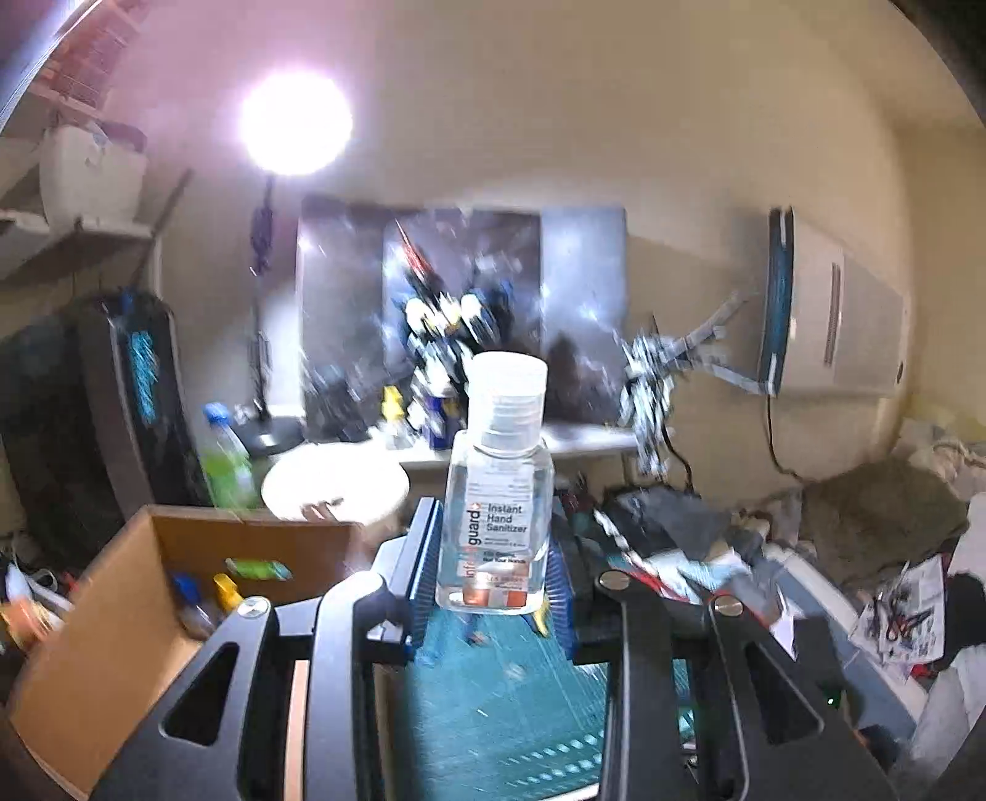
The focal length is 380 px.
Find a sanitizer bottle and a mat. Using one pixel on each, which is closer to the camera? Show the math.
Sanitizer bottle: pixel (497, 493), depth: about 9.1 cm
Mat: pixel (493, 709), depth: about 28.4 cm
Compare the depths: 9.1 < 28.4
Answer: sanitizer bottle
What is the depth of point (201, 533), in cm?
30.4
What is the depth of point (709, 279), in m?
0.736
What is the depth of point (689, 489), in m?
0.580
